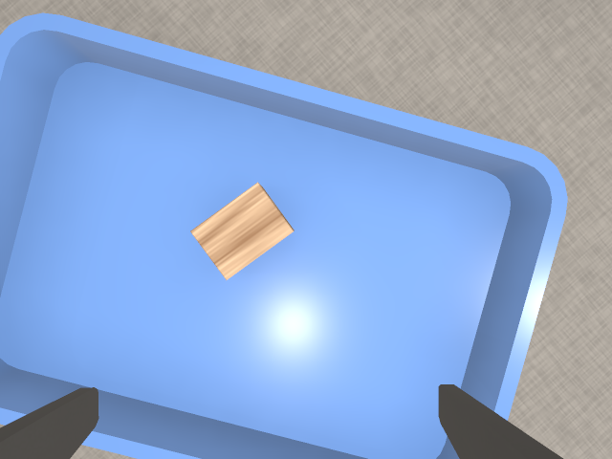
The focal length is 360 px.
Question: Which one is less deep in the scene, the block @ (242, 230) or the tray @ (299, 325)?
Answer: block

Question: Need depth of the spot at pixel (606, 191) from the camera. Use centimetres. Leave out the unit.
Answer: 20.2

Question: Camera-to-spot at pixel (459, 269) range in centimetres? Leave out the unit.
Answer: 19.8

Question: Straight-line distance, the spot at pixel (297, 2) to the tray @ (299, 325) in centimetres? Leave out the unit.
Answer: 17.4

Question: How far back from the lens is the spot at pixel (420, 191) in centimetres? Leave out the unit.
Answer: 19.6

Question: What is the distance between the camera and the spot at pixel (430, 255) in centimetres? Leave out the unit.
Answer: 19.7

